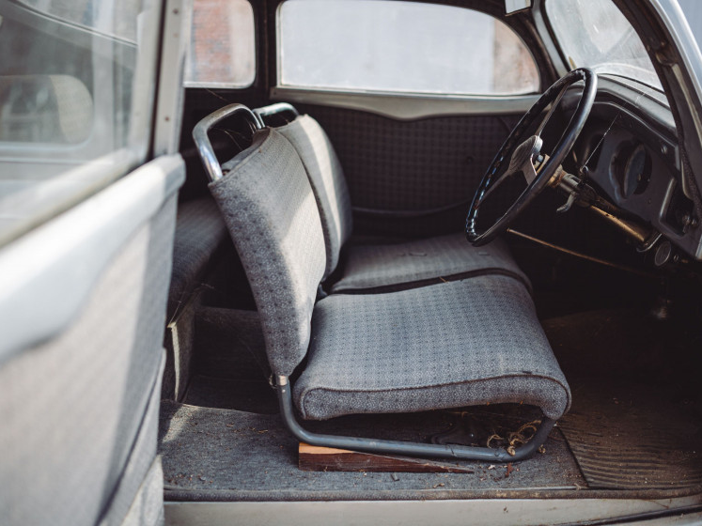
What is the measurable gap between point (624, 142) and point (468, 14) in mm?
1081

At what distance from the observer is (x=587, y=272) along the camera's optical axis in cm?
245

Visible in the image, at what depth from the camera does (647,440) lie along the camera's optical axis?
1519mm

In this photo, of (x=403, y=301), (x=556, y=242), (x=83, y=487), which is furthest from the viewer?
(x=556, y=242)

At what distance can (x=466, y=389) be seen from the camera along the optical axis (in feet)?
4.32

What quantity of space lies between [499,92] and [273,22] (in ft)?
3.24

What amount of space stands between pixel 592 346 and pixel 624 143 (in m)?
0.68

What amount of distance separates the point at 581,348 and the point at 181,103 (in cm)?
156

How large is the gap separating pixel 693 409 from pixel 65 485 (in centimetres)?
159

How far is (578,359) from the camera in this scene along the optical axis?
6.56 feet

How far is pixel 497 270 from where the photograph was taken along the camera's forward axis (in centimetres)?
192

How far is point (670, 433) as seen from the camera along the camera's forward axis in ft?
5.10

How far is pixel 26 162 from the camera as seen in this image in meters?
0.83

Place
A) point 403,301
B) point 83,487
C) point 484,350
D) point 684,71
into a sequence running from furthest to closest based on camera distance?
point 403,301, point 484,350, point 684,71, point 83,487

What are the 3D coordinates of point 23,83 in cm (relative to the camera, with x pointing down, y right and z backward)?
(-32, -58, -109)

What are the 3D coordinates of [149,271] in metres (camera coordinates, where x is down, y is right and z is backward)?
(0.01, -0.29, -0.91)

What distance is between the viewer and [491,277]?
1.84 m

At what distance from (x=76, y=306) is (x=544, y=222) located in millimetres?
2224

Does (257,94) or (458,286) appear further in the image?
(257,94)

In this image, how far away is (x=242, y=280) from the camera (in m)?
2.38

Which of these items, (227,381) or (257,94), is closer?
(227,381)

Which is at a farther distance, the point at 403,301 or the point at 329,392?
the point at 403,301

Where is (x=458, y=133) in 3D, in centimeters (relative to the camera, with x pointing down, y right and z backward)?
(-53, 44, -258)
